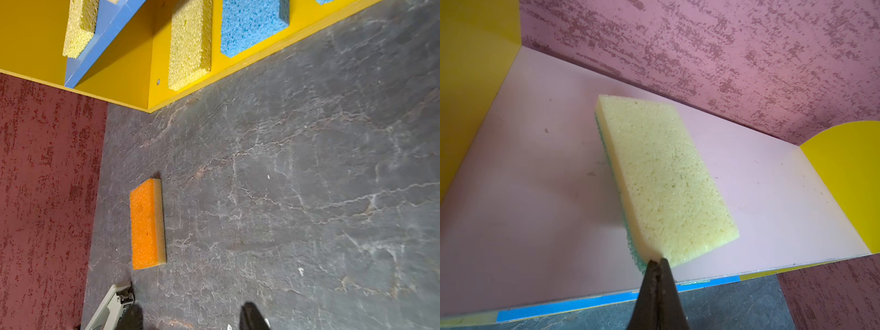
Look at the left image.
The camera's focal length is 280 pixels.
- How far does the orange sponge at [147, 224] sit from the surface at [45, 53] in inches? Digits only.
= 10.4
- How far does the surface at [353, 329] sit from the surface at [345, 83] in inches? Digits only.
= 6.5
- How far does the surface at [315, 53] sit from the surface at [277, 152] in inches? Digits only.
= 3.4
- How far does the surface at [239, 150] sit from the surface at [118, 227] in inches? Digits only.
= 13.1
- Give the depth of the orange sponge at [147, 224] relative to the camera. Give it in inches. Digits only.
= 15.7
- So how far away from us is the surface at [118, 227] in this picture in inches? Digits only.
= 20.5
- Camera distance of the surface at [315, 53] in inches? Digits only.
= 9.9
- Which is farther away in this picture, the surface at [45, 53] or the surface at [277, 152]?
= surface at [45, 53]
